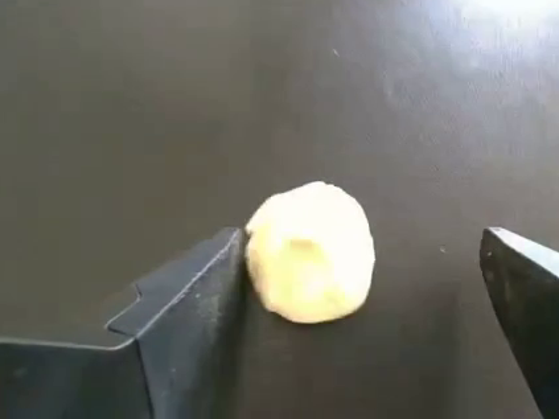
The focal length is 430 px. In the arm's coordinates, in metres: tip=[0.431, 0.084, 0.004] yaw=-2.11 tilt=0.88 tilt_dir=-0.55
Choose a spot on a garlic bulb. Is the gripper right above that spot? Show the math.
Garlic bulb: at (309, 251)
Going straight down, the gripper lands at: (374, 261)
Offset right in the picture ≈ -0.017 m
Offset up in the picture ≈ 0.001 m
Picture right, in the arm's axes = (cos(yaw), sin(yaw)) = (cos(-2.11), sin(-2.11)) = (-0.513, -0.858)
Picture up, in the arm's axes = (-sin(yaw), cos(yaw)) = (0.858, -0.513)
Move = offset right · picture right + offset up · picture up = -0.017 · (-0.513, -0.858) + 0.001 · (0.858, -0.513) = (0.010, 0.014) m
Target = tip + move = (0.431, 0.084) + (0.010, 0.014) = (0.441, 0.098) m
Length of the move = √(0.010² + 0.014²) = 0.017 m
Lined up (within 0.02 m)? 0.017 < 0.02, so yes
